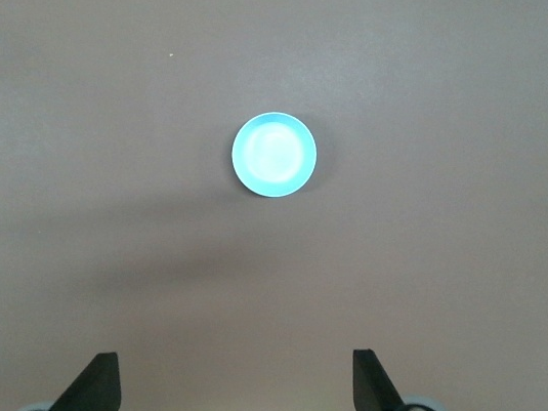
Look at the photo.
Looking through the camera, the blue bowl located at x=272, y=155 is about 60.3 centimetres away.
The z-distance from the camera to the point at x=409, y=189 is 62.3 centimetres.
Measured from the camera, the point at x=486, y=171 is 62.1 centimetres away.
